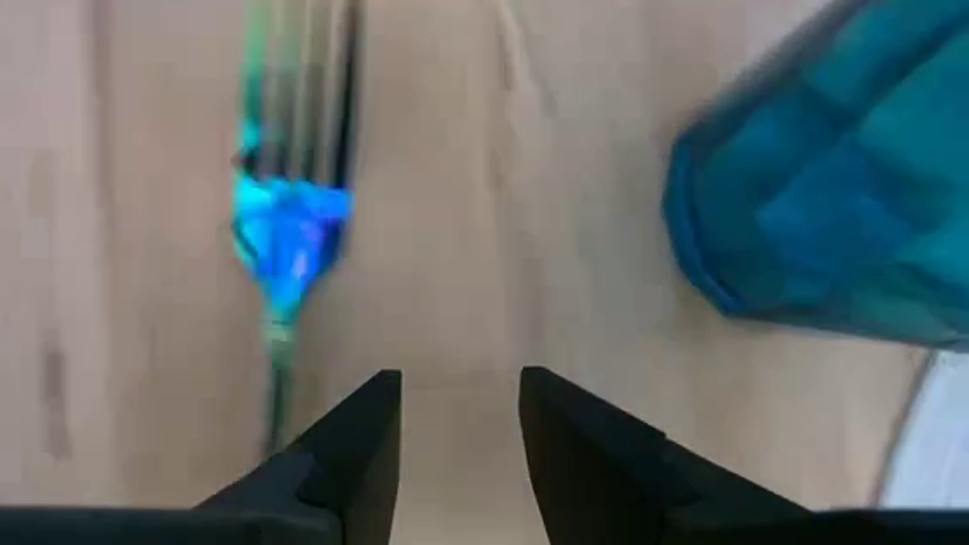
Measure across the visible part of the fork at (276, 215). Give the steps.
Real size ≈ 2.4 cm
Edges: (233, 214), (347, 219)
Size in the image = √((347 - 233)² + (219 - 214)²) = 114 px
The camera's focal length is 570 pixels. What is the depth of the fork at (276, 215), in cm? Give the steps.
Distance = focal length × real size / size in the image = 570 × 2.4 / 114 = 12.0 cm
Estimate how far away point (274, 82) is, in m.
0.125
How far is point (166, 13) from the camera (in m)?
0.122
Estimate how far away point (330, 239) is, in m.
0.124
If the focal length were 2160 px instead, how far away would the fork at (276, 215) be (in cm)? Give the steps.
Distance = focal length × real size / size in the image = 2160 × 2.4 / 114 = 45.5 cm
